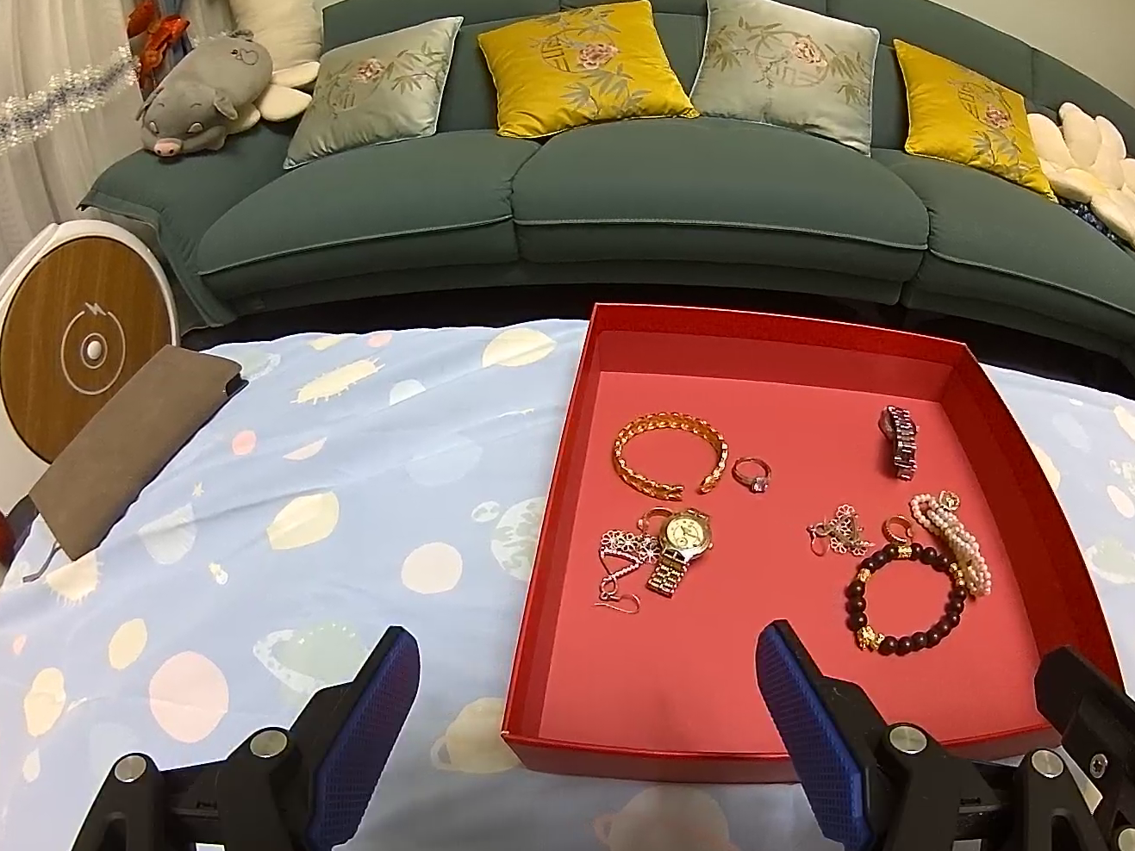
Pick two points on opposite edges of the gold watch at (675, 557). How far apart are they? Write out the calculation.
True size ≈ 4.0 cm
Opposite edges: (658, 592), (699, 511)
Apparent size = √((699 - 658)² + (592 - 511)²) = 91 px
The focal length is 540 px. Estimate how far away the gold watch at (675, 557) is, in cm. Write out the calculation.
Distance from the camera = focal length × true size / apparent size = 540 × 4.0 / 91 = 23.7 cm
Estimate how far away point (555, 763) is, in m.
0.162
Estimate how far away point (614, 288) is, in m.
0.959
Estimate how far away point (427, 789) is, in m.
0.174
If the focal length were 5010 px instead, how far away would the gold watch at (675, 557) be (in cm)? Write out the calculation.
Distance from the camera = focal length × true size / apparent size = 5010 × 4.0 / 91 = 220.2 cm
